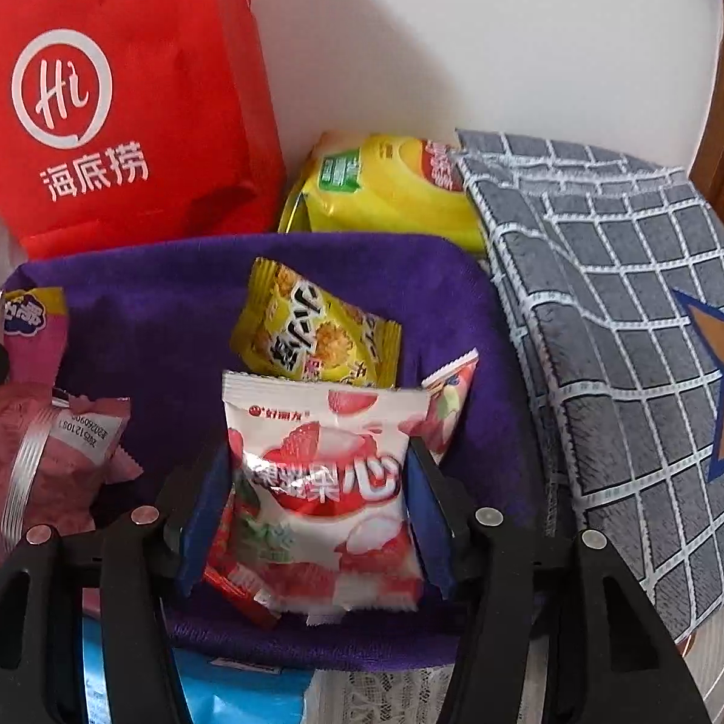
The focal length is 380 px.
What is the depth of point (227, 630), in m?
0.099
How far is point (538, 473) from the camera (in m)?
0.125
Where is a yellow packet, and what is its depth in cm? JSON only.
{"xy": [294, 331], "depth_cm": 15.3}
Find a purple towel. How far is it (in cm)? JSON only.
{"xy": [152, 314], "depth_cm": 22.3}
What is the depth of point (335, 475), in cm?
9.7
